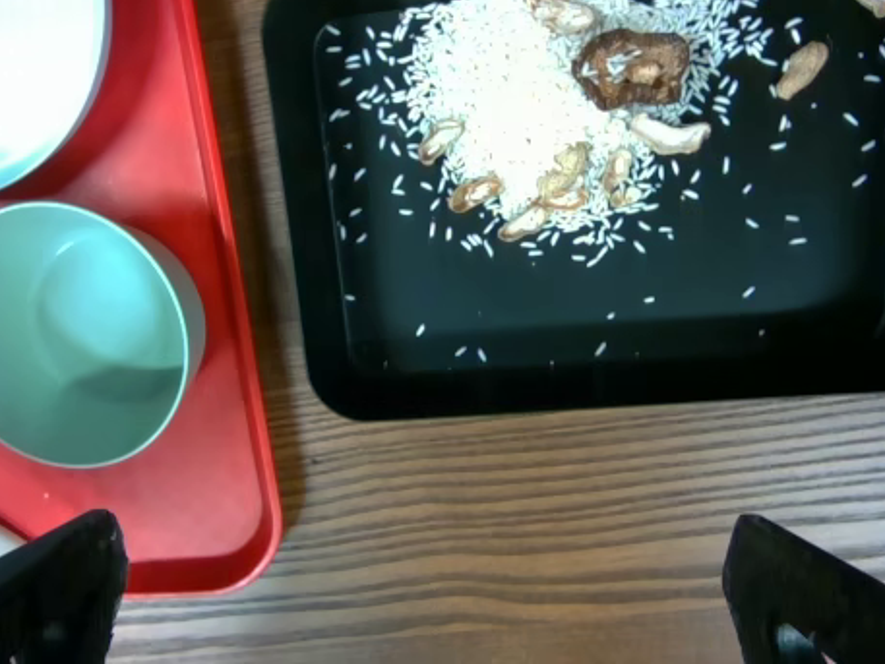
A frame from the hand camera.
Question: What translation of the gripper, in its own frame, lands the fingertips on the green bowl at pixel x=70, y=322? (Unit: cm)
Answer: In the tool frame, the offset from the fingertips to the green bowl at pixel x=70, y=322 is 18.1 centimetres to the left, 6.5 centimetres down and 21.5 centimetres forward.

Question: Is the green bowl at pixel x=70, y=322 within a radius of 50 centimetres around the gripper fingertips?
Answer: yes

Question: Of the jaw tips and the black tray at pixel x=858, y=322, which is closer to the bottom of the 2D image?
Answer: The jaw tips are nearer the bottom of the 2D image than the black tray at pixel x=858, y=322.

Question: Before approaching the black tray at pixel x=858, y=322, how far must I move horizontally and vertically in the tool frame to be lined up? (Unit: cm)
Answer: Shift 19.4 centimetres to the right and 4.8 centimetres down.

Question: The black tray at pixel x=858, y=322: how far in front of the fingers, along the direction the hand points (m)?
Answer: The black tray at pixel x=858, y=322 is 0.183 metres ahead.

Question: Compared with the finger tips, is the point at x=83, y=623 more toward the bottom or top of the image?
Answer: The point at x=83, y=623 is closer to the bottom edge than the finger tips.

